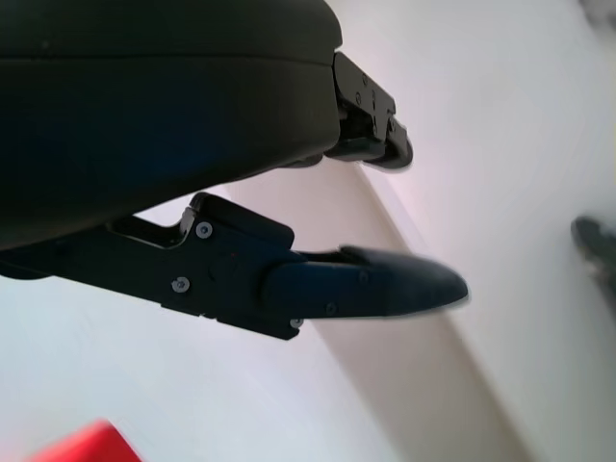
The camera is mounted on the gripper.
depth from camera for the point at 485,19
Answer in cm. Close to 44.9 centimeters.
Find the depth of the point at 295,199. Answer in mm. It's 463 millimeters away.
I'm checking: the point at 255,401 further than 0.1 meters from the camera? Yes
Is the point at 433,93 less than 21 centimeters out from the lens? No
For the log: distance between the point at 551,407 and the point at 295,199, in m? 0.401 meters
